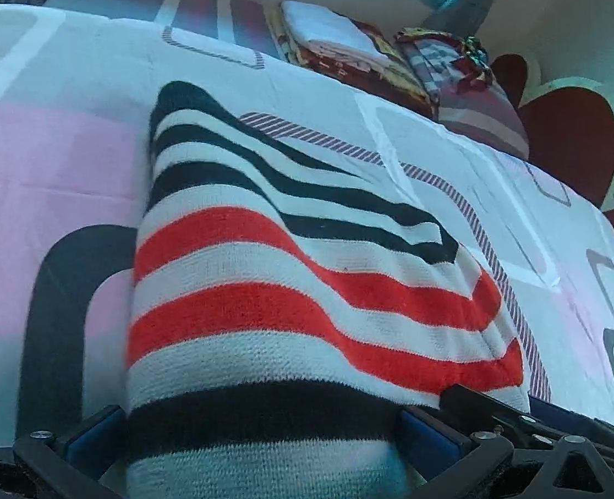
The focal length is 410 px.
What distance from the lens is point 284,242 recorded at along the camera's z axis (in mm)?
151

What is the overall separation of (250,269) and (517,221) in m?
0.429

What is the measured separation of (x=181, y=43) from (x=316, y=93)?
0.141m

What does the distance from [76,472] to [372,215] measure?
19.5cm

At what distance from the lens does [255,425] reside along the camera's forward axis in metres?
0.098

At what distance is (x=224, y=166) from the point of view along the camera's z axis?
172 mm

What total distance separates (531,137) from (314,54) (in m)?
1.097

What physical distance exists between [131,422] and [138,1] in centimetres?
146.8

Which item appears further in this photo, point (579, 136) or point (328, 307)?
point (579, 136)

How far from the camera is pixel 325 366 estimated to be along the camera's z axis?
0.117m

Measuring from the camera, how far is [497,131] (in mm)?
1301

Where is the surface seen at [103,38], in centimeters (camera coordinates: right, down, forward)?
(-17.0, -19.4, 29.8)

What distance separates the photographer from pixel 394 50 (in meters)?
1.433

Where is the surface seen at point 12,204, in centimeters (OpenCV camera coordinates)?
(-14.0, -2.7, 16.2)

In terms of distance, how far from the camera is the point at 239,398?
102 mm

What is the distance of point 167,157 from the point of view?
174mm

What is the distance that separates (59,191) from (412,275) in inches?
7.25

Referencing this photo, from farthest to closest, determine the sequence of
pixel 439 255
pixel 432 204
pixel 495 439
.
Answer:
pixel 432 204 > pixel 439 255 > pixel 495 439

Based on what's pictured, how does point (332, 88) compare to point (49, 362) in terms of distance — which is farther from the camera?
point (332, 88)

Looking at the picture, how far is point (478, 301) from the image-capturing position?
21.9cm

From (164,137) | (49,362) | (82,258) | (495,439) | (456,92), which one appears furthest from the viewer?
(456,92)

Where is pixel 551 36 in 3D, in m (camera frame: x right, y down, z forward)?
(1.232, -1.106, 1.589)

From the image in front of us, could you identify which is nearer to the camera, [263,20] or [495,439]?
[495,439]
